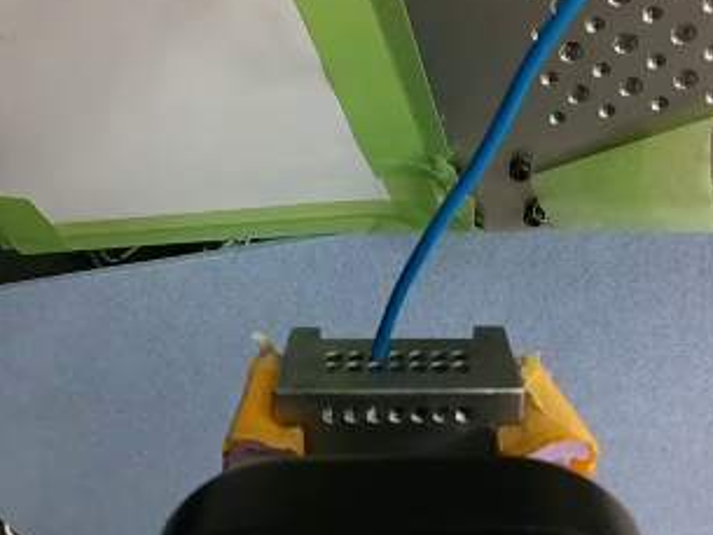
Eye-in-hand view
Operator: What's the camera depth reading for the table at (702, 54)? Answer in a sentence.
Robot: The table at (702, 54) has a depth from the camera of 264 mm.
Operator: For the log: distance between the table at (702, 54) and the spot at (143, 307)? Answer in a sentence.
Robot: The actual distance between the table at (702, 54) and the spot at (143, 307) is close to 363 mm.
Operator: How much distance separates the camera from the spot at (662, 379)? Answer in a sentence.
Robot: The camera is separated from the spot at (662, 379) by 442 mm.
